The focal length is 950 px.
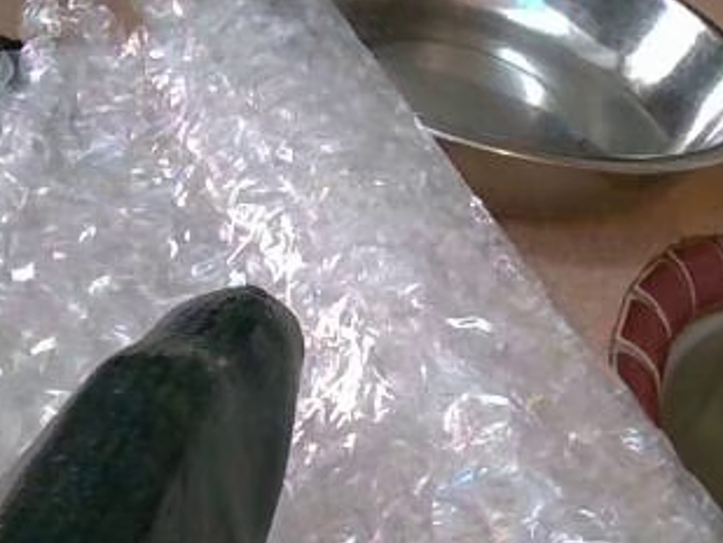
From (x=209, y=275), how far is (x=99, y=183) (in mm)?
25

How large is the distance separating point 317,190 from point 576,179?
7.2 cm

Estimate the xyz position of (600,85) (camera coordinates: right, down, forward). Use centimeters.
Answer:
(7.8, -6.1, 30.0)

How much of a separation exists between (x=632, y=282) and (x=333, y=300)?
0.103 metres

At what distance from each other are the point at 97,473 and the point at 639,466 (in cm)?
8.2

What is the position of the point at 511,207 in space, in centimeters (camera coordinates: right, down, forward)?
(3.6, -1.6, 22.4)

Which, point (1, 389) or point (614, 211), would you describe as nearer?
point (1, 389)

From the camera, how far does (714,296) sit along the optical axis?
0.235 meters

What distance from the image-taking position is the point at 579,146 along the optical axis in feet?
0.881

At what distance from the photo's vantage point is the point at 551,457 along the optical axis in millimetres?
123

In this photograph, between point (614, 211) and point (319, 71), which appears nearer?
point (319, 71)

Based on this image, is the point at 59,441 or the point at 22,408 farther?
the point at 22,408

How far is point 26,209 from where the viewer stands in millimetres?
146

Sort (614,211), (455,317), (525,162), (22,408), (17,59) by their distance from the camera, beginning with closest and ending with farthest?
1. (22,408)
2. (455,317)
3. (17,59)
4. (525,162)
5. (614,211)

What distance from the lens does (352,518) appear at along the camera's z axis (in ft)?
0.384

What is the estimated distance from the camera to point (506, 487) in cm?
12.0

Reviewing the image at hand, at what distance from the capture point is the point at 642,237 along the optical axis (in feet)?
0.777

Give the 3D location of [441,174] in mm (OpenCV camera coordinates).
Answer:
(14, -18, 170)

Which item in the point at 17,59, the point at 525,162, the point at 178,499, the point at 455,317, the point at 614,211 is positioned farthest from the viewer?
the point at 614,211

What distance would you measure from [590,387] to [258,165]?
0.069 meters

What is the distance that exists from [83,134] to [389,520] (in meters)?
0.086

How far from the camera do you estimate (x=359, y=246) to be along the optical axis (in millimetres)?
154

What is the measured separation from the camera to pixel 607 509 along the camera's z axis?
0.117 metres
